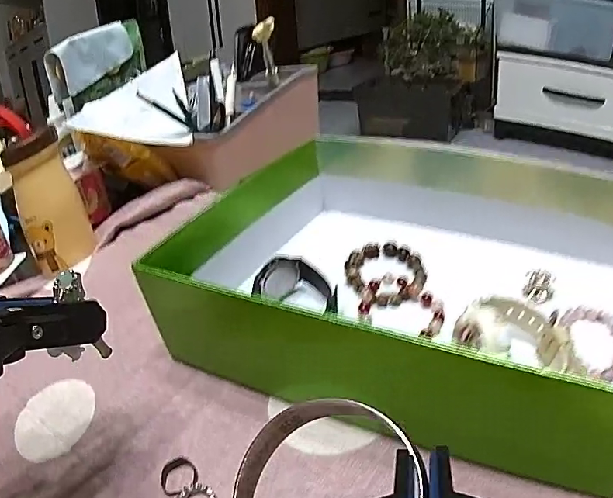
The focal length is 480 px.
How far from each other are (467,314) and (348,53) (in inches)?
145.06

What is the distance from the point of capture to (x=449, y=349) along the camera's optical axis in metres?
0.170

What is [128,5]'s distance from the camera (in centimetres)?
346.4

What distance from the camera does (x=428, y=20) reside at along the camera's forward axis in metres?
1.816

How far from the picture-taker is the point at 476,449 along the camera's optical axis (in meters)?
0.193

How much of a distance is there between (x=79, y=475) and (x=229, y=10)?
2914 mm

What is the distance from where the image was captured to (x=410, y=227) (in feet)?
1.297

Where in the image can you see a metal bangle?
(276, 458)

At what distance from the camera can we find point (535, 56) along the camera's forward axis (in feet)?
5.043

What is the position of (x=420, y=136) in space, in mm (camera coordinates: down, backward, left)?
(-452, -1811, -428)

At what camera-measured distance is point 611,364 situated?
22.8cm

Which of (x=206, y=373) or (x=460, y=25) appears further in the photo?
(x=460, y=25)

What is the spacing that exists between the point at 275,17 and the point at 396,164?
103.52 inches

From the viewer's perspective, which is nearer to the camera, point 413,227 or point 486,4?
point 413,227

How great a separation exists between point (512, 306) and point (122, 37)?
69.4 cm

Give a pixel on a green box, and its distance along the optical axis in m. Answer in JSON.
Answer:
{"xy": [400, 381], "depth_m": 0.194}

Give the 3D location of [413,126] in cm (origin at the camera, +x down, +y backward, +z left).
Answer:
(-49.1, -180.8, -39.5)

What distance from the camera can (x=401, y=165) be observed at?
1.231 feet

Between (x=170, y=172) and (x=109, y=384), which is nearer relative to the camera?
(x=109, y=384)
